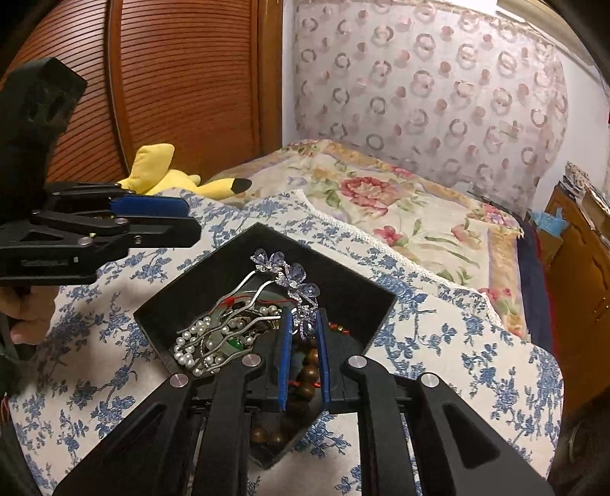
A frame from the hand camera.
(1) How far would I have to move to get from point (398, 114) to point (437, 100) in a straight line, in m? Reply in plain English.
Solution: Approximately 0.34 m.
(2) Who's farther from the camera here, point (431, 123) or point (342, 158)? Reply in plain English.
Solution: Point (431, 123) is further away.
(3) Give me the range from the camera to point (177, 99). [m] Reply in plain English.
Solution: About 0.65 m.
(4) What's the range from the camera to point (437, 100), in m? Reply in plain English.
Solution: Roughly 1.22 m.
